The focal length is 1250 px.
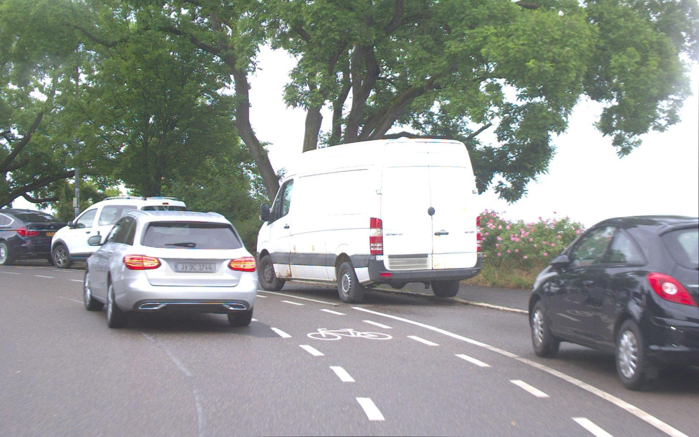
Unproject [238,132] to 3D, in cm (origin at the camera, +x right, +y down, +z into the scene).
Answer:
(-338, -253, 3880)

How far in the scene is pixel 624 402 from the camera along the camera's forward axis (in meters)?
9.81

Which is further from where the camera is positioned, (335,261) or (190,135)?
(190,135)

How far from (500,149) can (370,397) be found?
917 inches

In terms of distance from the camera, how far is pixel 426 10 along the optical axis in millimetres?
28128

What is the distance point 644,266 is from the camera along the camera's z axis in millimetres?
10490

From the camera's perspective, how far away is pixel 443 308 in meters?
18.5

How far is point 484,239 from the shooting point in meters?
19.8

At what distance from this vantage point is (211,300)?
1432 centimetres

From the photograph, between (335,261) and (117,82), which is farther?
(117,82)

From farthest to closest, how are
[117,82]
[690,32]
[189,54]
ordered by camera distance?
[117,82], [189,54], [690,32]

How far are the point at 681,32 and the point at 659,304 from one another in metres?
22.9

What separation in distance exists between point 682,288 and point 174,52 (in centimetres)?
2810

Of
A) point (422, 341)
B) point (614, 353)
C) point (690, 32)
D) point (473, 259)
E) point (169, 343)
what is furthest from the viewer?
point (690, 32)

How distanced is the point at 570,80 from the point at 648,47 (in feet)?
12.7

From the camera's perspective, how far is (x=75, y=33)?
109ft

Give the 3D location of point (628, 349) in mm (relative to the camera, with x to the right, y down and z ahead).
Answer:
(2403, 1145, 10668)

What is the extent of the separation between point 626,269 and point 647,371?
1.07m

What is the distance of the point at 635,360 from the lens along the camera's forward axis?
34.2 feet

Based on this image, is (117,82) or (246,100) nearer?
(246,100)

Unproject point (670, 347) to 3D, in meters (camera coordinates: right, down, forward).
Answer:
(2.59, 1.06, 10.01)

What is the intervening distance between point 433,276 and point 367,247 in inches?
46.1

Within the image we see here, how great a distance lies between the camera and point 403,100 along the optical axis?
33.5 meters
